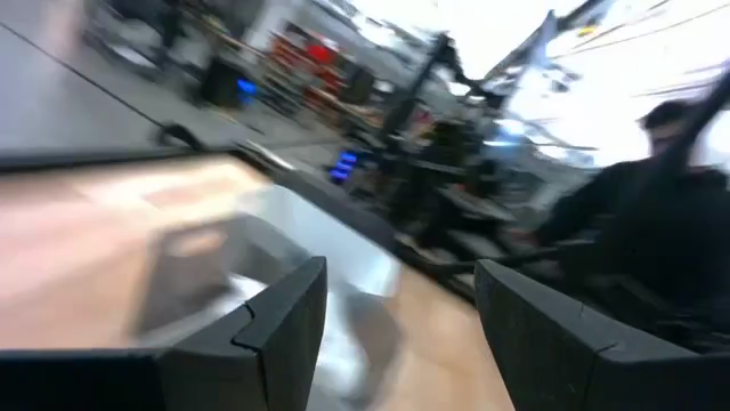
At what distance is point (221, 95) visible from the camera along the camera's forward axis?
2.30m

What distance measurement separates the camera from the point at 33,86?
1.44 meters

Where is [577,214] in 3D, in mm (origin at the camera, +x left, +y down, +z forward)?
(-681, 16, 1193)

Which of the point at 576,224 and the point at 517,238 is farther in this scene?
the point at 576,224

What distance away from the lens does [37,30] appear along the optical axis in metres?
1.87

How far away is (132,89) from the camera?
1877 millimetres

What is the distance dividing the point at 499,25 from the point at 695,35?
3.472 feet

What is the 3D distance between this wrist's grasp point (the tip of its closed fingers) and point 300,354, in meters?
0.04

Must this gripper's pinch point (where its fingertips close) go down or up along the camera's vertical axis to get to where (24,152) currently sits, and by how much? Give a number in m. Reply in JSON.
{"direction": "up", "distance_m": 0.070}

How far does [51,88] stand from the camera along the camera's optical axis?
1.49 metres

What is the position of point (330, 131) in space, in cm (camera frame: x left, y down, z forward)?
(31.8, -64.8, 311.0)

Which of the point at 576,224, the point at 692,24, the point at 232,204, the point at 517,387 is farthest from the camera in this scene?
the point at 692,24

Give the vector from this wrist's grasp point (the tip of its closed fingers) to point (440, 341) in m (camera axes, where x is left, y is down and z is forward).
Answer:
(-0.079, 0.144, 0.343)

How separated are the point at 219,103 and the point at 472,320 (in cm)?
222.9

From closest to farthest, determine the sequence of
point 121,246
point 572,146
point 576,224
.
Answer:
point 121,246, point 576,224, point 572,146

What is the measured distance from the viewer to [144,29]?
2224 millimetres

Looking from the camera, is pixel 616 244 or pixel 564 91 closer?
pixel 616 244

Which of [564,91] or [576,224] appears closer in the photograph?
[576,224]

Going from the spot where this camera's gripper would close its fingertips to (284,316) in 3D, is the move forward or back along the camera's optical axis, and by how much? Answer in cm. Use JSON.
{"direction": "back", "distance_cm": 4.0}

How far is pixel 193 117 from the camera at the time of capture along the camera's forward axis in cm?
200.7

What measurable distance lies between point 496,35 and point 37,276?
281.3cm

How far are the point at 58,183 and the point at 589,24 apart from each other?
8.767ft

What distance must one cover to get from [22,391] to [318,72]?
3165mm

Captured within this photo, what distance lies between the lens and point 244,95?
7.875 ft

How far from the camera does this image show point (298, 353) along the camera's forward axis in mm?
79

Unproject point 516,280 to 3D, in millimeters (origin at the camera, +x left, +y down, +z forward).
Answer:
(-36, 17, 90)

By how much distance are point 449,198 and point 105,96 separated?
169.5cm
